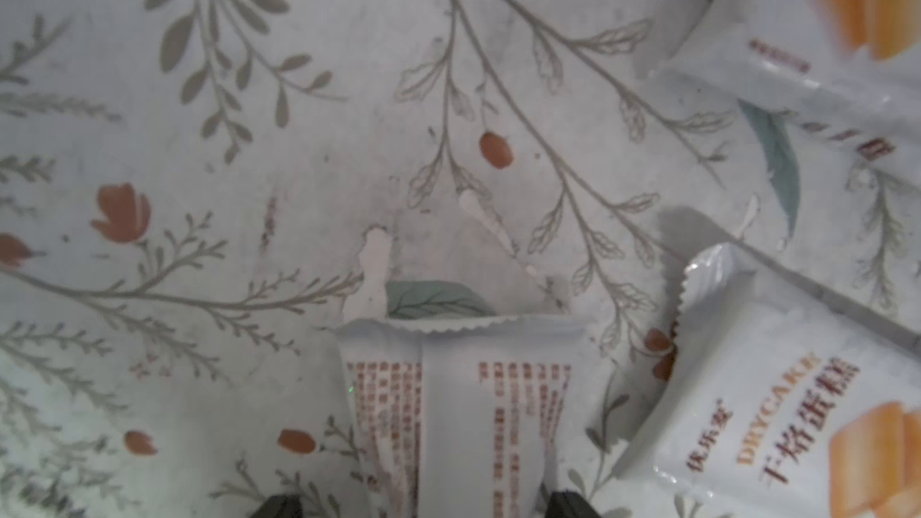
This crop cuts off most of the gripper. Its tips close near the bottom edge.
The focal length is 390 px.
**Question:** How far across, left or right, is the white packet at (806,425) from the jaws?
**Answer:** Right 7.7 cm.

